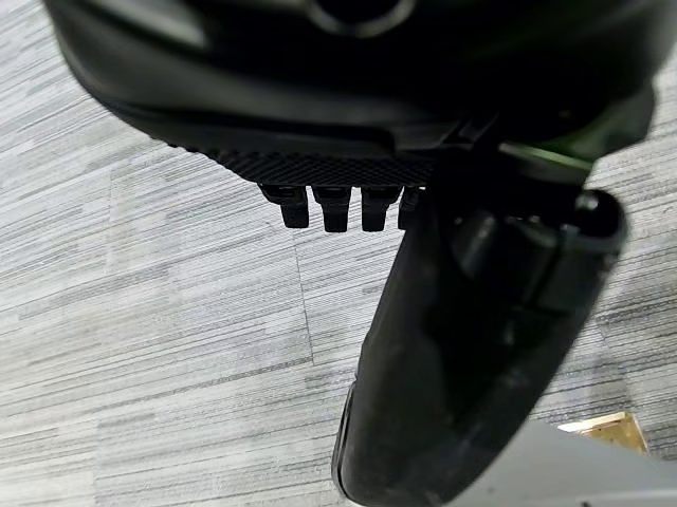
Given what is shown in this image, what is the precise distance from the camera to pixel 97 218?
0.849m

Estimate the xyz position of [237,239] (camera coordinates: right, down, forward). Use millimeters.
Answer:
(-266, -65, 728)

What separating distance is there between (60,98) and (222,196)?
0.792 meters

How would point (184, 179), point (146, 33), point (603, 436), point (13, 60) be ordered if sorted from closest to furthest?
point (146, 33) < point (603, 436) < point (184, 179) < point (13, 60)

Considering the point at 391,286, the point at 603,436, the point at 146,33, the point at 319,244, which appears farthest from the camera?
the point at 319,244

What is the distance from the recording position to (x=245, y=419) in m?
0.603

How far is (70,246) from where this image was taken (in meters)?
0.842

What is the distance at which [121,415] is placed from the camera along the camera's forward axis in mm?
670

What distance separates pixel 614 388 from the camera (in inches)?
18.97

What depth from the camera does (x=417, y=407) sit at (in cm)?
6.2

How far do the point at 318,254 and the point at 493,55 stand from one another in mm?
629

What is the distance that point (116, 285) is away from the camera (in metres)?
0.772

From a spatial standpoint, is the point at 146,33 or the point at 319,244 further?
the point at 319,244

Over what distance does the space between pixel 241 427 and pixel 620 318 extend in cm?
67.1

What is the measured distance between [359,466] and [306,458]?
0.551 metres

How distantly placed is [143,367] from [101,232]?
390 mm

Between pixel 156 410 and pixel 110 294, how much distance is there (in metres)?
0.312

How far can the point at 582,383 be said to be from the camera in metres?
0.492

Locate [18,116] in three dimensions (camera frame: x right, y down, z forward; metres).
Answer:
(-1.143, -0.516, 1.064)

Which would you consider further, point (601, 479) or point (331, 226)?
point (331, 226)

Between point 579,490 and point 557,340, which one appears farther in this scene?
point 579,490

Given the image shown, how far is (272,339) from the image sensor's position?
639 mm

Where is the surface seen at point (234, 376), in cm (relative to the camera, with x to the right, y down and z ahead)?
(-23.8, 21.5, 63.6)
